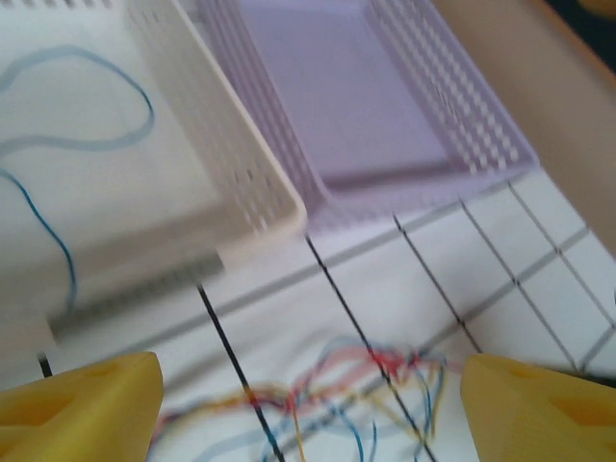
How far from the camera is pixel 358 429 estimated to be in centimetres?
26.8

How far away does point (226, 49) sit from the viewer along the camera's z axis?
1.152ft

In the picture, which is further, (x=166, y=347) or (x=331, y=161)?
(x=331, y=161)

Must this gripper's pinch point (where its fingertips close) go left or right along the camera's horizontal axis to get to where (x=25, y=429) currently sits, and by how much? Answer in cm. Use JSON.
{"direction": "left", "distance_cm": 4.7}

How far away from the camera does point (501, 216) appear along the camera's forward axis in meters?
0.441

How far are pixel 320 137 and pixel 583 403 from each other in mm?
339

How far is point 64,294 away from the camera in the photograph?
236 millimetres

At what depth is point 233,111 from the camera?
0.851ft

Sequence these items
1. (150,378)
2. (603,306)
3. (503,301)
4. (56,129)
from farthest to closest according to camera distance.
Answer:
1. (603,306)
2. (503,301)
3. (56,129)
4. (150,378)

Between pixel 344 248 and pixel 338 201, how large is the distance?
9.3 cm

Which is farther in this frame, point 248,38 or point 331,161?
point 331,161

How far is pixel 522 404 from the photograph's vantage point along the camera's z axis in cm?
7.0

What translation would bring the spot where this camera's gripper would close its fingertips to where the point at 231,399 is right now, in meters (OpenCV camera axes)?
(-0.050, 0.074, 0.153)

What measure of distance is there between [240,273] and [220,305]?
2.9 centimetres

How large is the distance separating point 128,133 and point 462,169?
348mm

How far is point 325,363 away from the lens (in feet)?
0.925

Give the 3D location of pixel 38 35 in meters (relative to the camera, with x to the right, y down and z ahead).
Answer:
(-0.221, -0.163, 0.311)

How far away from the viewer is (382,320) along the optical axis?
31.7 cm

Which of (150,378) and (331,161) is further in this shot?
(331,161)

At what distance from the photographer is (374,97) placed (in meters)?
0.447

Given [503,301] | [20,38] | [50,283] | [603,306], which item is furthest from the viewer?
[603,306]

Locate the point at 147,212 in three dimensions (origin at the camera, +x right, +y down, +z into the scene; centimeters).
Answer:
(-11.7, -1.5, 28.1)

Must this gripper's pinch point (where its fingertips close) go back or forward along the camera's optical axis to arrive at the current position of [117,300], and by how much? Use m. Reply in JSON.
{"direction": "forward", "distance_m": 0.080}

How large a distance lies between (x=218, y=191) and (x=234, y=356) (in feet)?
0.425

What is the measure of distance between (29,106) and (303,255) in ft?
0.778

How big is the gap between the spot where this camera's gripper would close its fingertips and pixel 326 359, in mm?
199

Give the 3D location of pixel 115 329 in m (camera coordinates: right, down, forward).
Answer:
(-0.121, 0.061, 0.240)
